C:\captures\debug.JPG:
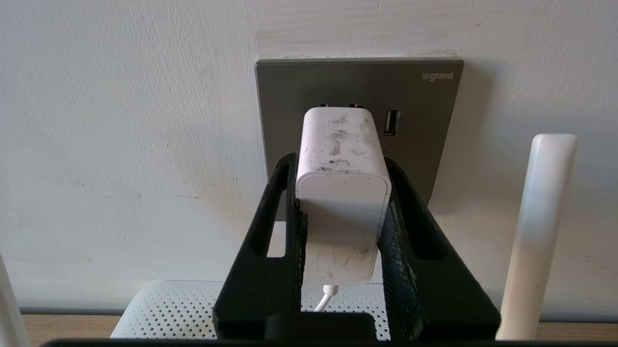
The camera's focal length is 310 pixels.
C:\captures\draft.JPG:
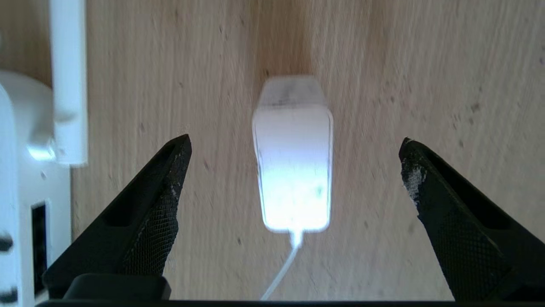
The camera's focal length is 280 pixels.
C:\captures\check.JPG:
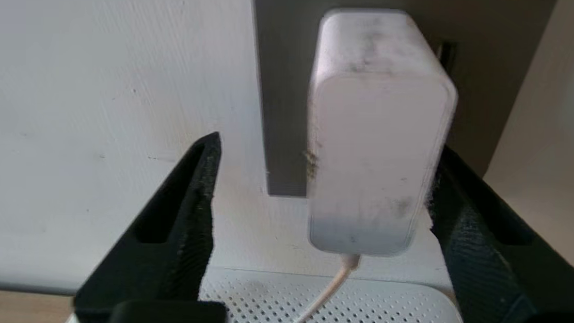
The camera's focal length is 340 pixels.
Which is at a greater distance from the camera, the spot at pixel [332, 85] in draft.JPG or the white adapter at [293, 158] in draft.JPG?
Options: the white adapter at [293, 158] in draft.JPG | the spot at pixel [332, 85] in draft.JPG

the spot at pixel [332, 85] in draft.JPG

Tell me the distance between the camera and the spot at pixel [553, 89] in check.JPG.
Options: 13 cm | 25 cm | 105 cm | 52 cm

13 cm

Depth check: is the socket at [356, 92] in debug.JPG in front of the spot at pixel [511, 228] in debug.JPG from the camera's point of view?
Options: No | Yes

Yes

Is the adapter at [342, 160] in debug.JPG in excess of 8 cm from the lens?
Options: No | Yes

Yes

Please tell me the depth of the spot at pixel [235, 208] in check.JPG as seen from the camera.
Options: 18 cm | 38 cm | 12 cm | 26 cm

18 cm

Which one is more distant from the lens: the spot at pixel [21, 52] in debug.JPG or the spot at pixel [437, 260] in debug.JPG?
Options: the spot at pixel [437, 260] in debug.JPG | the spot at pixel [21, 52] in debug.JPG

the spot at pixel [21, 52] in debug.JPG

